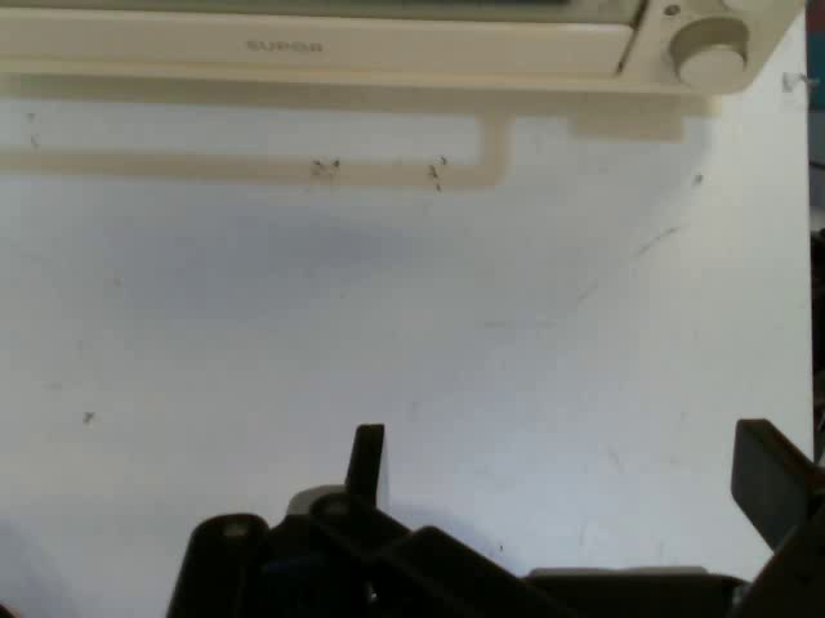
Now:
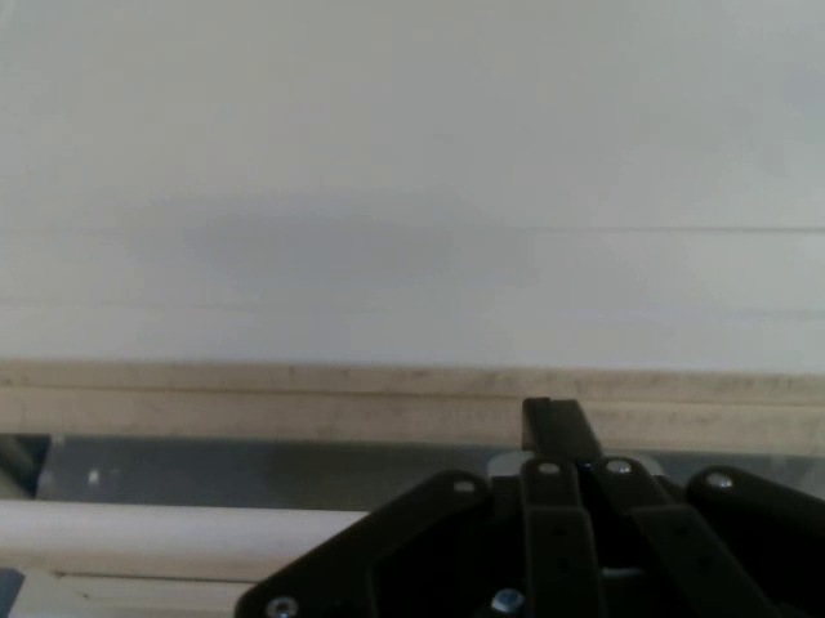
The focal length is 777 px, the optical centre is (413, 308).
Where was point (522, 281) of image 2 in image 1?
out of view
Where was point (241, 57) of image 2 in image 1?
out of view
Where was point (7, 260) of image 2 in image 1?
out of view
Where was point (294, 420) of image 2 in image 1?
out of view
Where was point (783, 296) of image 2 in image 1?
out of view
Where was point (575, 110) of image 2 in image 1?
out of view
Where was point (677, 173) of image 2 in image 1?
out of view
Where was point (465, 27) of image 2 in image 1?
out of view
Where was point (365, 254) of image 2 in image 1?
out of view
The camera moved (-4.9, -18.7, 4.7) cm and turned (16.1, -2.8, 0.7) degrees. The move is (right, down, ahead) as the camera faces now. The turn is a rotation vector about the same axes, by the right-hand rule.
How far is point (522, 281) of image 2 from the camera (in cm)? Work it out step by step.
Same point in image 1: out of view, so can't triangulate
Estimated depth ≈ 25.4 cm
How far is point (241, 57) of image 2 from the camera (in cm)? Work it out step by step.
Same point in image 1: out of view, so can't triangulate
Estimated depth ≈ 32.4 cm
